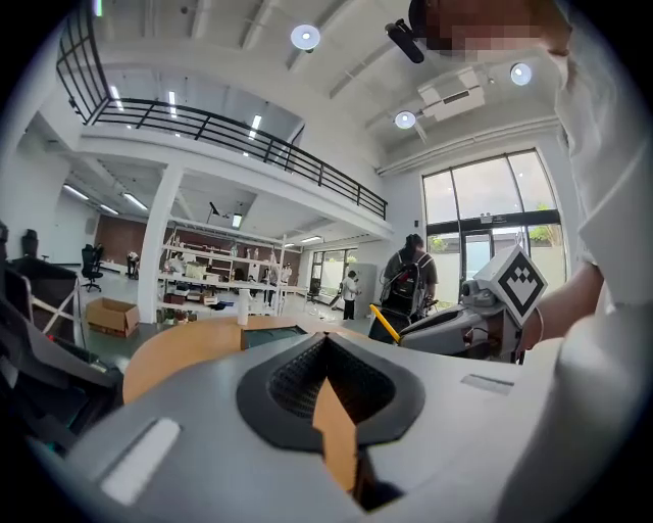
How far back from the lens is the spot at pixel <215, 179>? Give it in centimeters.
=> 195.0cm
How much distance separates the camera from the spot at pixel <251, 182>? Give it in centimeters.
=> 220.3cm
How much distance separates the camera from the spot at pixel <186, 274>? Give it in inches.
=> 72.9in
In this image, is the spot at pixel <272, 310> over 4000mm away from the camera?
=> no
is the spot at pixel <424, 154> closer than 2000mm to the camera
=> no
